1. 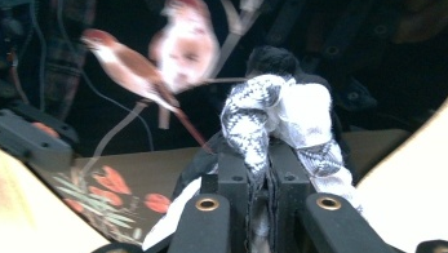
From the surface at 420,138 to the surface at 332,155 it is 25 cm.
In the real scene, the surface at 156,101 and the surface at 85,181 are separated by 9 cm, point to point.
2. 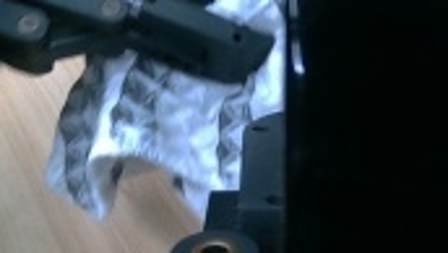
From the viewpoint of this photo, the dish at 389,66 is 5 cm away.
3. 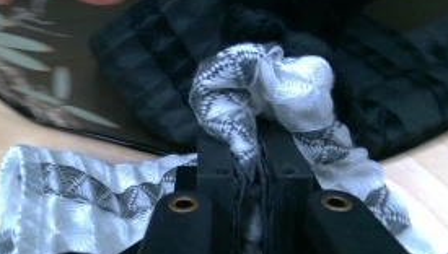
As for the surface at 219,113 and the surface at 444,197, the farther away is the surface at 444,197.
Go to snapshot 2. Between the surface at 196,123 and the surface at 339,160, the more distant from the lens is the surface at 196,123.
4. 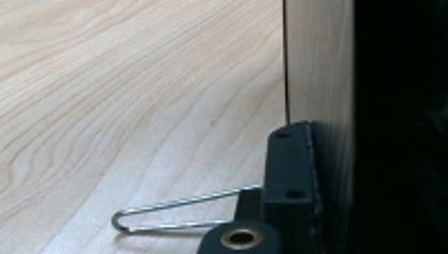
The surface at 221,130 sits 25 cm from the camera.
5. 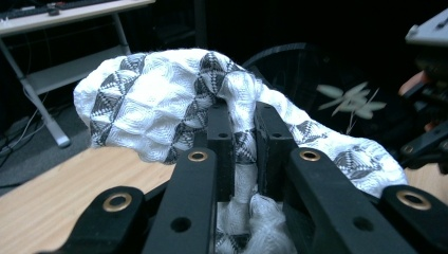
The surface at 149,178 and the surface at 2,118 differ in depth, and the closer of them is the surface at 149,178.
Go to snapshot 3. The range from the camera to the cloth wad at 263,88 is 8 cm.
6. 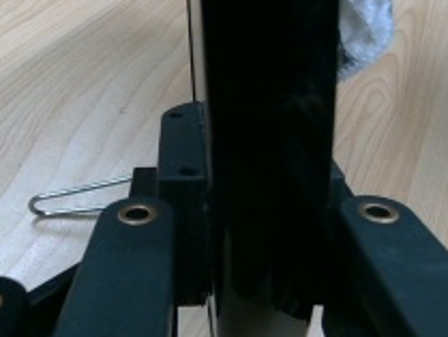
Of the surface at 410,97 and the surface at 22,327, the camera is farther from the surface at 410,97.
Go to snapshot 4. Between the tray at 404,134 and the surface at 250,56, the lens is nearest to the tray at 404,134.
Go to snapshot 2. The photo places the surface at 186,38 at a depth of 16 cm.
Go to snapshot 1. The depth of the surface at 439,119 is 29 cm.
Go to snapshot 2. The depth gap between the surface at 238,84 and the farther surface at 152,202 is 12 cm.
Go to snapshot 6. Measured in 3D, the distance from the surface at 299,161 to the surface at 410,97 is 27 cm.
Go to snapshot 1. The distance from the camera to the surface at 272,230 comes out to 8 cm.
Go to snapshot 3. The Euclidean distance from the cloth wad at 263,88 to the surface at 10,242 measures 8 cm.
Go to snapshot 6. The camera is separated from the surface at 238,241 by 7 cm.
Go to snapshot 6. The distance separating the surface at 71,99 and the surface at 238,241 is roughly 20 cm.
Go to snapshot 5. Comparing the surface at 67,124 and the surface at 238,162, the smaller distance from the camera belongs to the surface at 238,162.
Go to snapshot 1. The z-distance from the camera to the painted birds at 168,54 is 10 cm.
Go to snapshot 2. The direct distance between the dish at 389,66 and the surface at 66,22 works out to 13 cm.
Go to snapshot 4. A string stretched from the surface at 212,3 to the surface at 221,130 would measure 13 cm.
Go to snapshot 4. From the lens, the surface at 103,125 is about 25 cm away.
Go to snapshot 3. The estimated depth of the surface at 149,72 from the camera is 10 cm.
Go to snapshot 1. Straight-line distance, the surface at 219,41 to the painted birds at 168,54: 2 cm.
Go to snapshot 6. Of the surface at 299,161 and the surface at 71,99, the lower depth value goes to the surface at 299,161.
